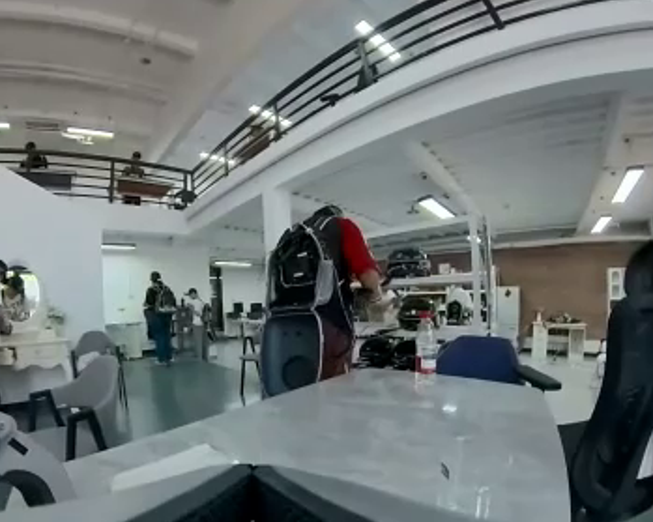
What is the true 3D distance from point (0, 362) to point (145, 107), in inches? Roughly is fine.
about 256in
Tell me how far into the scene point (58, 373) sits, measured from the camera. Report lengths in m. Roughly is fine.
about 1.74m
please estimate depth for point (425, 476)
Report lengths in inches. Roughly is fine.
about 14in
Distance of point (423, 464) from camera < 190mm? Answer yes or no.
no
